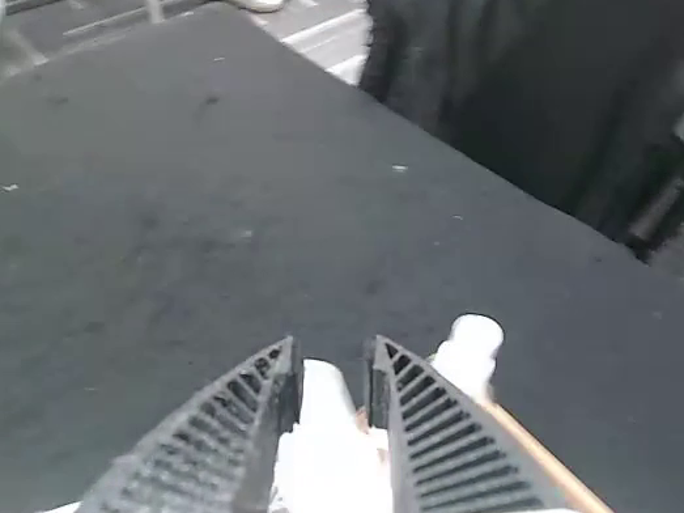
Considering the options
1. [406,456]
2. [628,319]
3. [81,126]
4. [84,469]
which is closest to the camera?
[406,456]

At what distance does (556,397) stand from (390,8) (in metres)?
0.402

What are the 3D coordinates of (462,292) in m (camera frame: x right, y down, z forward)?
(0.087, 0.026, 0.429)

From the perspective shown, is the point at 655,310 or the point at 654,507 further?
the point at 655,310

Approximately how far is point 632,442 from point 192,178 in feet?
1.220

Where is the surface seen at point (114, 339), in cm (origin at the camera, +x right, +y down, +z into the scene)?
(-14.9, 5.4, 39.0)

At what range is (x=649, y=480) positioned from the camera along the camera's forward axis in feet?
1.150

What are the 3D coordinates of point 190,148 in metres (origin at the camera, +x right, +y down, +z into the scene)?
(-0.131, -0.093, 0.512)

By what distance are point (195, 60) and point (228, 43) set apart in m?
0.042

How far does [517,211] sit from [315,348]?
20.7 centimetres

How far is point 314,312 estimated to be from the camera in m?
0.411

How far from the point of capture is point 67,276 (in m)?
0.420

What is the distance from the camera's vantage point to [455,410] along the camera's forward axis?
9.9 cm

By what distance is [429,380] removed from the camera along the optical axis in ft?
0.358

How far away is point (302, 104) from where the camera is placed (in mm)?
554

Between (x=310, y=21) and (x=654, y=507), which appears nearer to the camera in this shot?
(x=654, y=507)

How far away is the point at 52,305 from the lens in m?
0.404

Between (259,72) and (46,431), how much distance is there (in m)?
0.376

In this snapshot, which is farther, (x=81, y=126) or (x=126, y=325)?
(x=81, y=126)

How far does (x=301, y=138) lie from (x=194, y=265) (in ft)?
0.533

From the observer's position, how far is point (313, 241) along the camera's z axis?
452 mm

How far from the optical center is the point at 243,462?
0.091 metres

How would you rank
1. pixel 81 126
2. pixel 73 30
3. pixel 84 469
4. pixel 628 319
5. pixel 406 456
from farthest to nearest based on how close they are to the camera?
pixel 73 30
pixel 81 126
pixel 628 319
pixel 84 469
pixel 406 456
